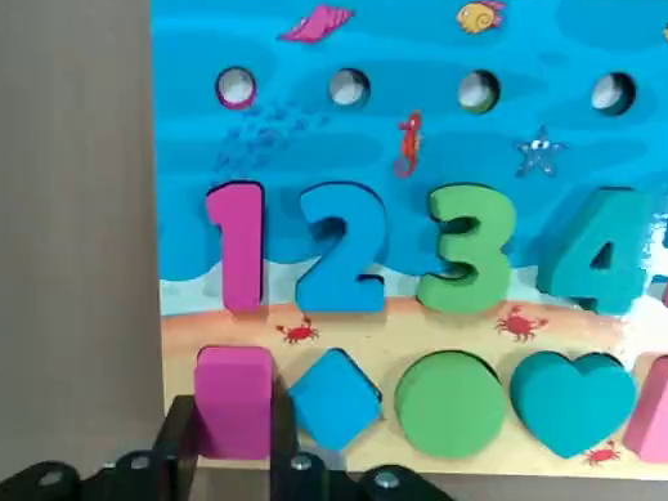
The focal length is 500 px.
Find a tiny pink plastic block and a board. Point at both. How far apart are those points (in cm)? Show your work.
Tiny pink plastic block: at (232, 375), depth ≈ 14.6 cm
Board: at (412, 160), depth ≈ 14.8 cm
Offset in the image plane ≈ 8.3 cm
Depth offset = 14.8 - 14.6 = 0.2 cm
Distance = √(offset in the image plane² + depth offset²) = √(8.3² + 0.2²) = 8.3 cm
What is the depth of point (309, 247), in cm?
15.4
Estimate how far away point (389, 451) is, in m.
0.168
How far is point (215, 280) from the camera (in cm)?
15.7
